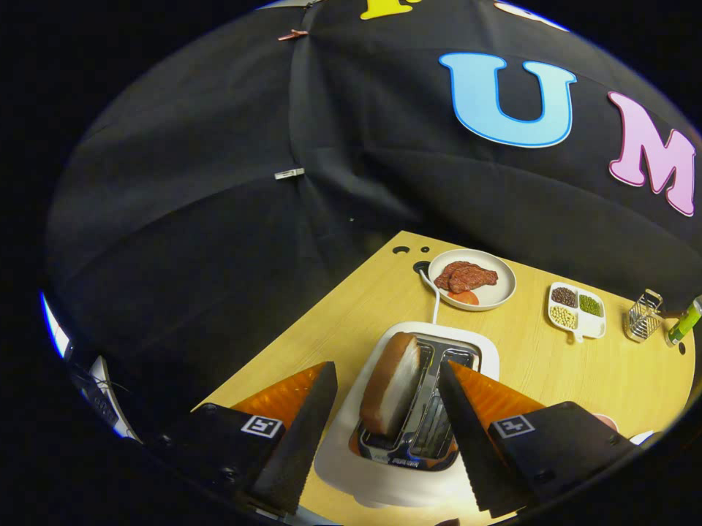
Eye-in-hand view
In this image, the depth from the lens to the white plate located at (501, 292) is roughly 43.9cm.
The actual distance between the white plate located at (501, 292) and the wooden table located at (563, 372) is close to 24.7cm.
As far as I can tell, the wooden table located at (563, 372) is 23.9cm from the camera.
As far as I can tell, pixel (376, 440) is 13.0cm from the camera.
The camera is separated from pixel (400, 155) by 59.6cm.
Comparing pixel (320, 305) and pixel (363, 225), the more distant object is pixel (363, 225).
